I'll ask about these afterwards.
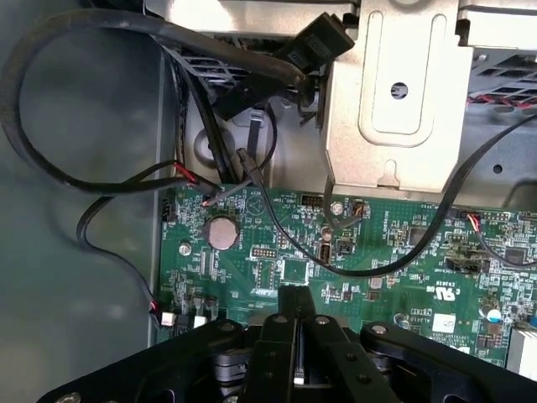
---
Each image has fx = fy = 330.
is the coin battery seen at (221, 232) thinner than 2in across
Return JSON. {"estimate": true}
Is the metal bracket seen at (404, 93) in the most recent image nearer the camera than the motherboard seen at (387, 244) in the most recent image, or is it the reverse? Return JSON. {"estimate": "metal bracket"}
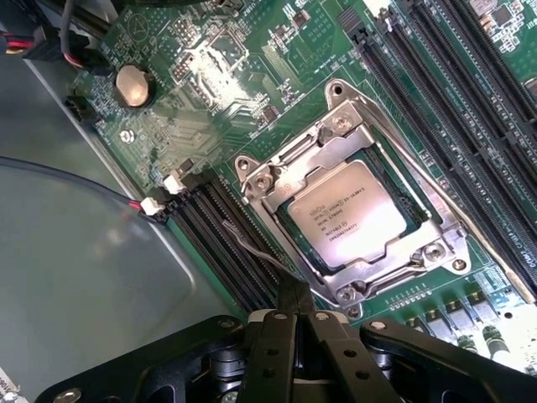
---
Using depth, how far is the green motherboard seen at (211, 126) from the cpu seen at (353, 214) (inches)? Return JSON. {"estimate_in": 3.2}
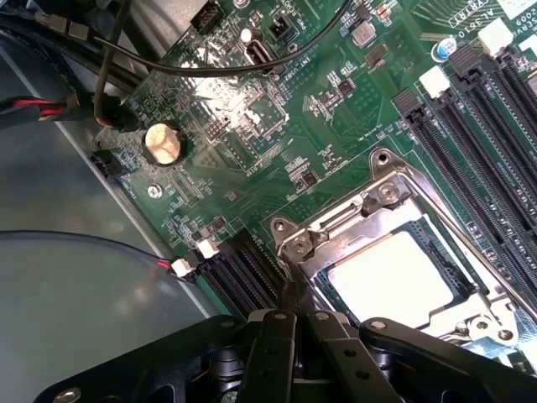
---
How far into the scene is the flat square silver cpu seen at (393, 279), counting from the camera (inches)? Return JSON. {"estimate_in": 5.7}
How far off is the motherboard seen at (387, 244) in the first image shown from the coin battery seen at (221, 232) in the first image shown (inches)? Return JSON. {"estimate_in": 4.1}
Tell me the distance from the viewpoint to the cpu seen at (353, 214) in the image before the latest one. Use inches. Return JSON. {"estimate_in": 5.9}
